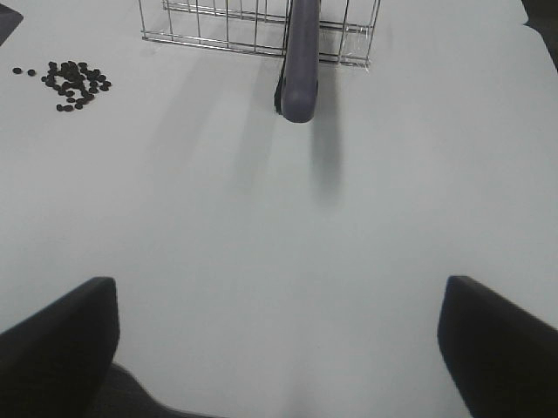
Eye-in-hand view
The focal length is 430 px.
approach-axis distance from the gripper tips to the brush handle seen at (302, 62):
10 inches.
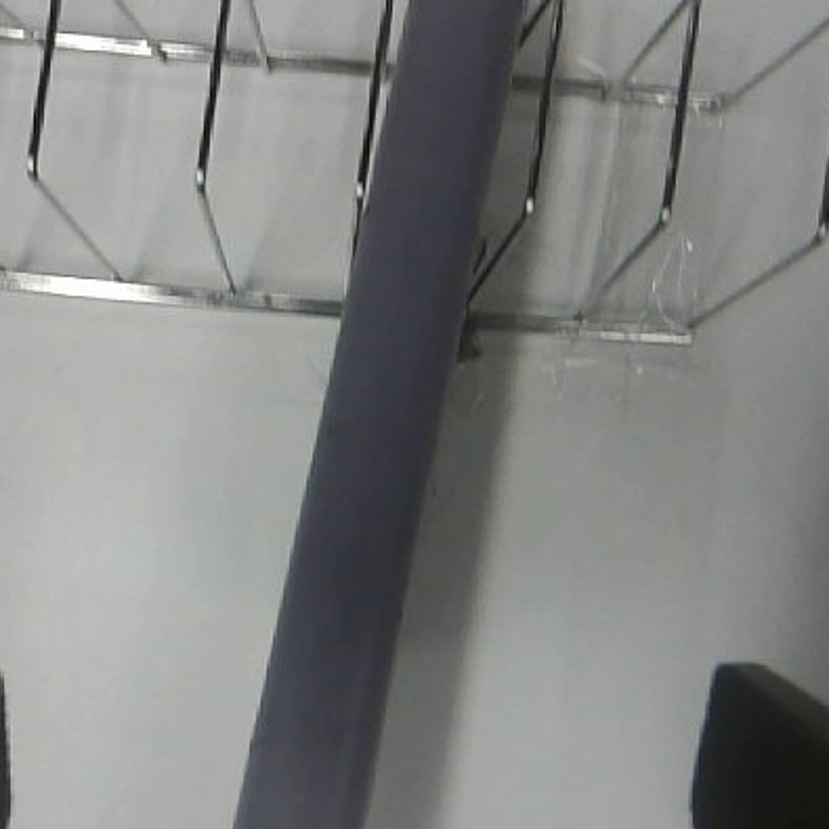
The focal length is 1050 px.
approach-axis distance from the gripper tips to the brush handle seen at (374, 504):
5 inches.
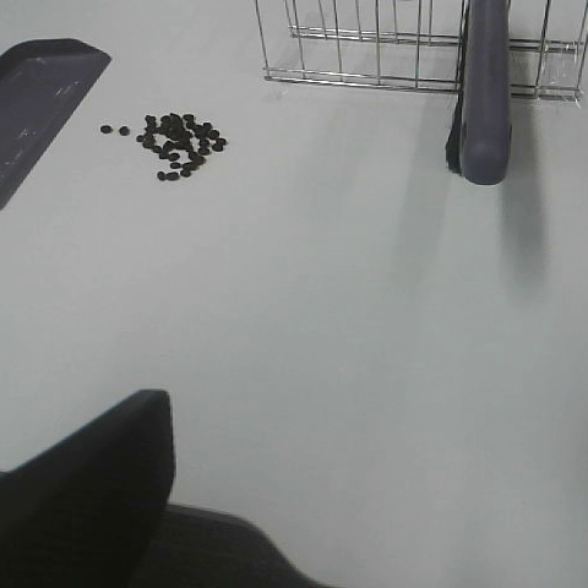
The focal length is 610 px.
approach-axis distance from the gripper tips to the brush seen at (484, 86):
10 inches.
